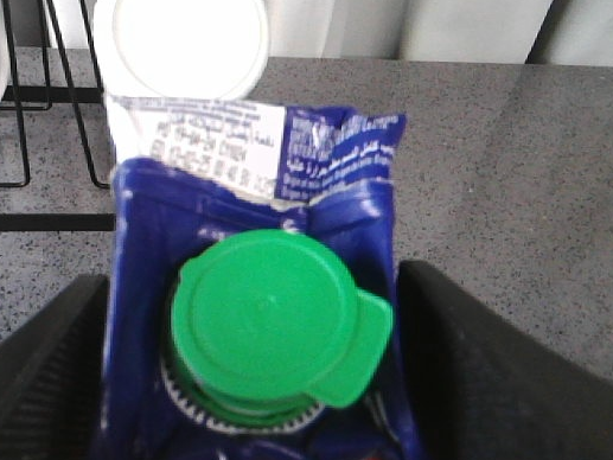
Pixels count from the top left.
sensor-to-green cap at <274, 327> distance: 9 centimeters
grip width for the green cap at <274, 327>: 3 centimeters
